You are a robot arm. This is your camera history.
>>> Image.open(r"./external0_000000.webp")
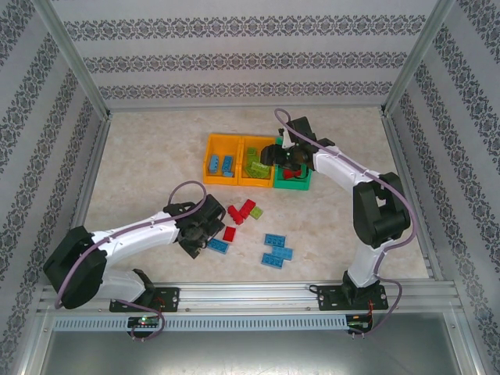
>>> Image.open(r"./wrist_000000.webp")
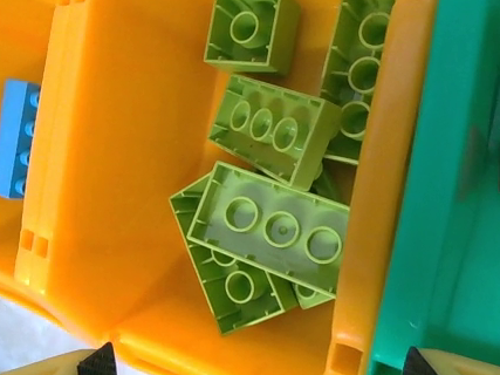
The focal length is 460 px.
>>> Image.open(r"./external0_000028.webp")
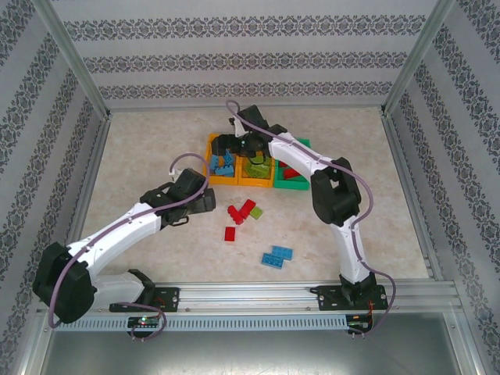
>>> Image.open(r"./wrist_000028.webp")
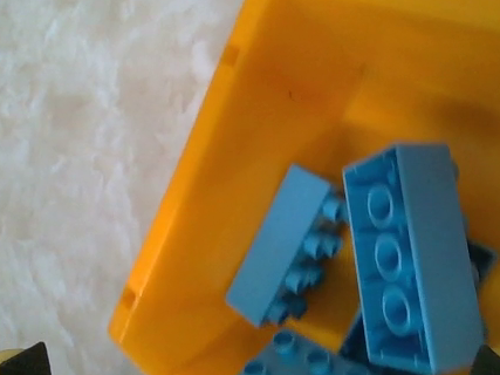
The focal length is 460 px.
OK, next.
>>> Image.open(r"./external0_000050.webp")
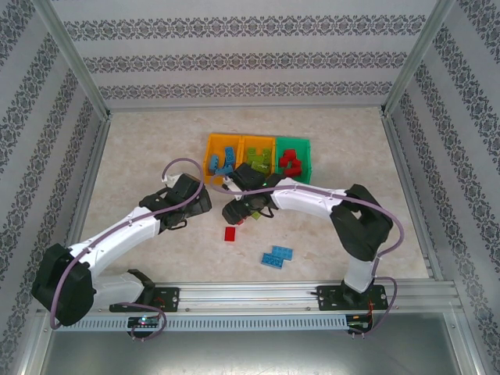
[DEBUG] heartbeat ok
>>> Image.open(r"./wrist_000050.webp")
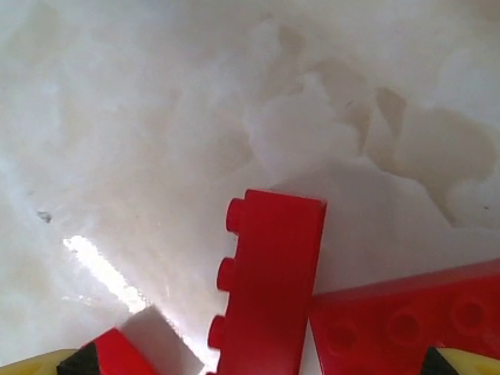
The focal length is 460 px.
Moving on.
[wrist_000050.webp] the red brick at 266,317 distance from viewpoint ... 11cm
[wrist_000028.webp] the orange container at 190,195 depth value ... 15cm
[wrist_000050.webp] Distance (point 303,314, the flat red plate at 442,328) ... 4cm
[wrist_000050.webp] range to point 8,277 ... 16cm
